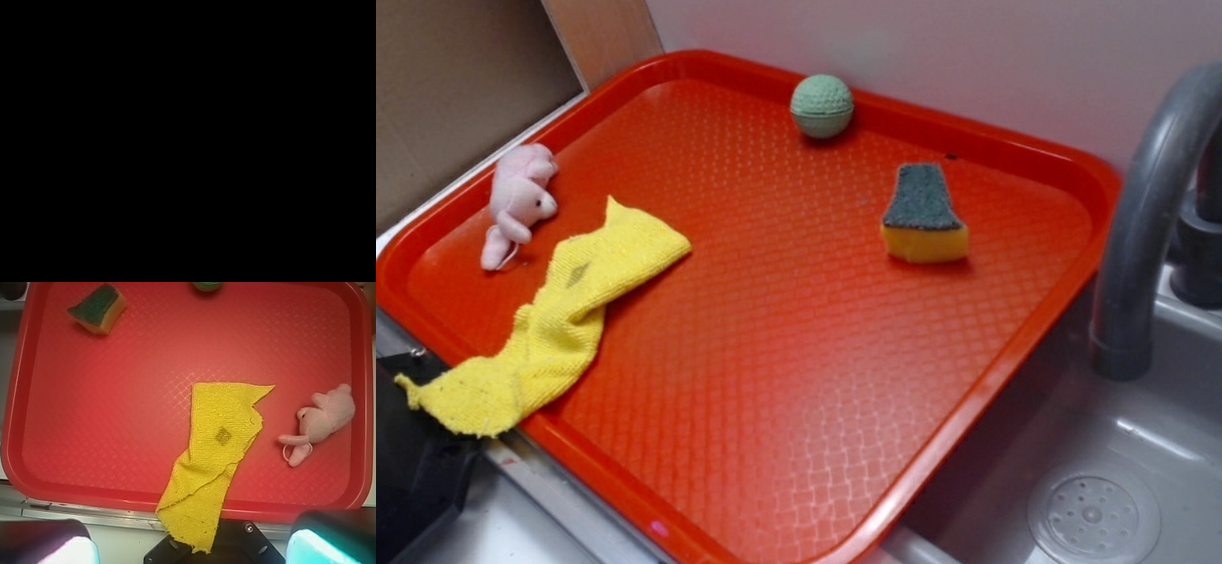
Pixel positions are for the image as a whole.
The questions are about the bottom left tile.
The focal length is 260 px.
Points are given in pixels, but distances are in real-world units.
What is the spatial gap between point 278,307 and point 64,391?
10.83 inches

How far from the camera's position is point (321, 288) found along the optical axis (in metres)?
0.321

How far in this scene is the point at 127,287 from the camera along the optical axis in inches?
12.54

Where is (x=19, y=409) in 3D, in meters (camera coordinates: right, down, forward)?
(-0.194, -0.016, 0.288)

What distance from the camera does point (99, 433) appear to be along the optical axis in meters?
0.290

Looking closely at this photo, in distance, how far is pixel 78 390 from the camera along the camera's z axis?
29.8 cm

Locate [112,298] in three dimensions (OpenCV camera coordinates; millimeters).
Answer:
(-84, -139, 289)

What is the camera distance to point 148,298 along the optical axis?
1.037ft

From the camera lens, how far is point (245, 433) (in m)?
0.278

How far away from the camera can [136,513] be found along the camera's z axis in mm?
279

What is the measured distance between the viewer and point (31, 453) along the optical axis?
287 millimetres

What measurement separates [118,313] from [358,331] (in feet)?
0.940

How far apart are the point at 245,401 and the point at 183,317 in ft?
0.413

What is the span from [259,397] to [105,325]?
194 millimetres
